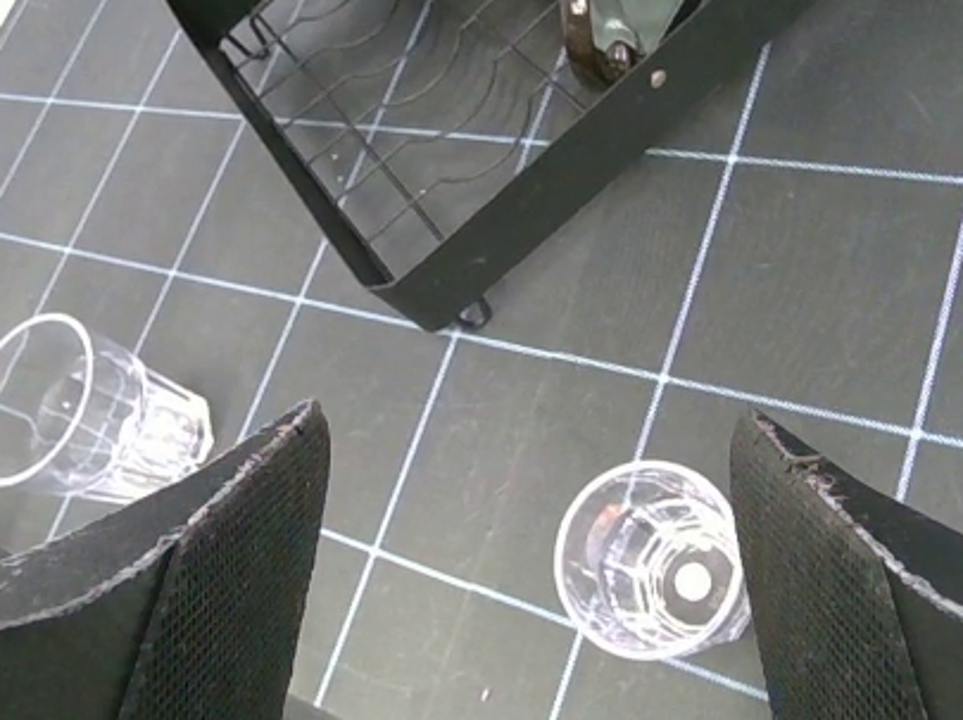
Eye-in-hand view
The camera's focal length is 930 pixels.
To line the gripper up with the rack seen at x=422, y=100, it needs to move 3in left.
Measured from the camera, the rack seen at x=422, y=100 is 20in away.
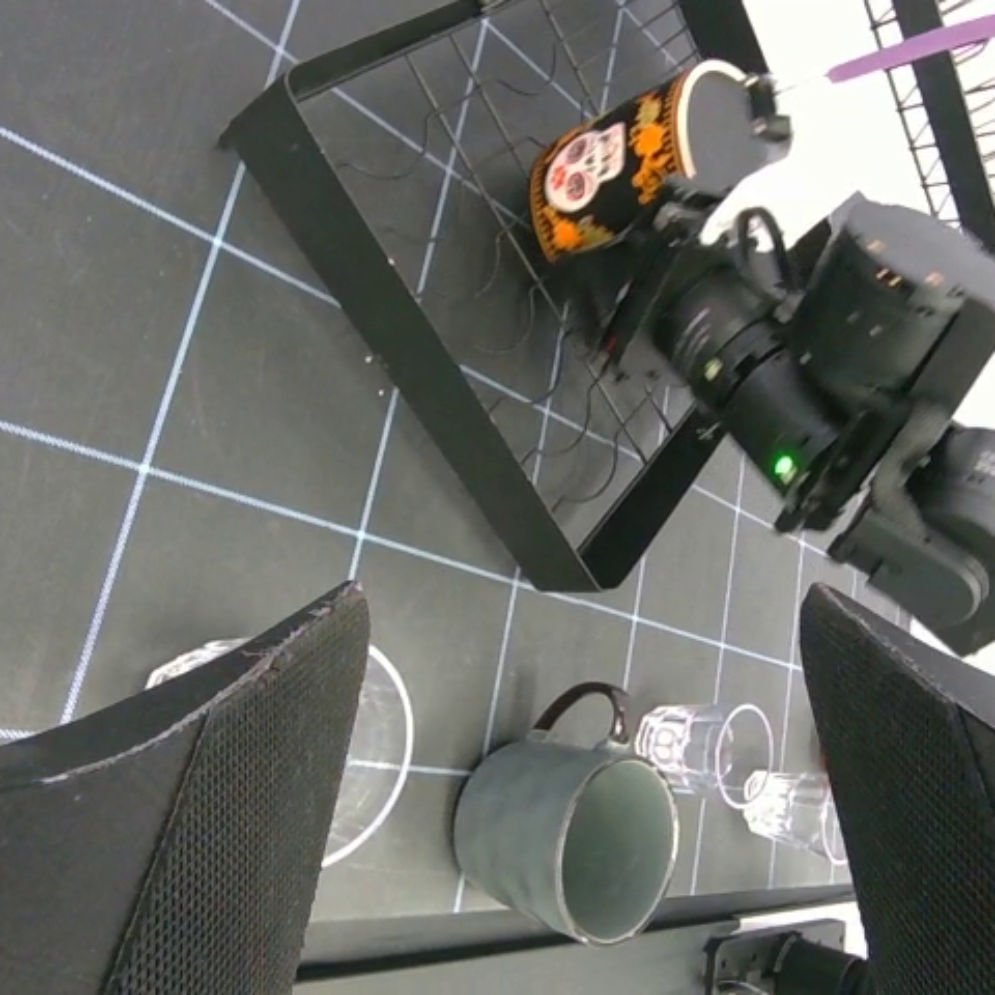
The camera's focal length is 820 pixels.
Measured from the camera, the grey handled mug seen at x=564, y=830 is 15in away.
